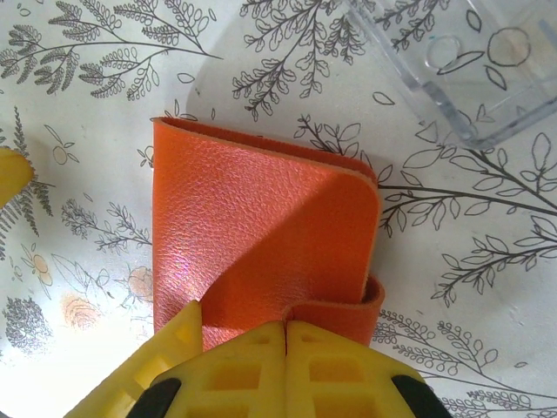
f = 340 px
> In the tool frame, what's the up-or-down component of the offset to the orange card holder at pixel (261, 226) from the tool axis? Give it in centimetres.
Up: 2.8cm
> Is the orange card holder at pixel (261, 226) left or right of the gripper, and by how much? Give it in centimetres.
Left: 0.6cm
